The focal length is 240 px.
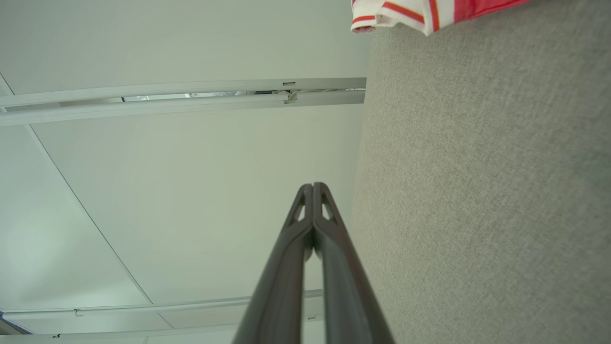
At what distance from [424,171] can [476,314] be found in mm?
114

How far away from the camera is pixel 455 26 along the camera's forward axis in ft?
0.54

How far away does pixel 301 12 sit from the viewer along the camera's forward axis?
569 mm

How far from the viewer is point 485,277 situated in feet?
0.50

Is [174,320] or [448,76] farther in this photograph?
[174,320]

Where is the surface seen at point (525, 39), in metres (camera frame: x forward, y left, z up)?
(0.115, -0.114, 0.069)

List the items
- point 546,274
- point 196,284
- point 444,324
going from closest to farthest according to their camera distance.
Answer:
1. point 546,274
2. point 444,324
3. point 196,284

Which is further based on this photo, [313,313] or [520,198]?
[313,313]

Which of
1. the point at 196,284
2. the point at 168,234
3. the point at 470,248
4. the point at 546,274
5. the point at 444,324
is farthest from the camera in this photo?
the point at 196,284

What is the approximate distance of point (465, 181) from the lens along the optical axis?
16.5 centimetres

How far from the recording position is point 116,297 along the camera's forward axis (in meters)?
1.08

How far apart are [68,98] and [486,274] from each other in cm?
93.3

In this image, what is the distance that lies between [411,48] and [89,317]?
176.0 centimetres

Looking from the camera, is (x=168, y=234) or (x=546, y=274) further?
(x=168, y=234)

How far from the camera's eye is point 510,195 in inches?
5.19

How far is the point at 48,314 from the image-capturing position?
1.11m

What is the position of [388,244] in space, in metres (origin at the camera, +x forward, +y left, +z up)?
(0.298, -0.106, -0.091)

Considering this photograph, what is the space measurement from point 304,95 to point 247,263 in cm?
74.8

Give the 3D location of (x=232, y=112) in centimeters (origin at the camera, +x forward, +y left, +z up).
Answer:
(68.3, 21.1, 17.3)

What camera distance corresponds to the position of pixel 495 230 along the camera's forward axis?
14.3 centimetres

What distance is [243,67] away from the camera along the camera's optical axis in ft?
2.06

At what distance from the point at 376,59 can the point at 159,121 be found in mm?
624

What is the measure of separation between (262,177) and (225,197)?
0.16 m
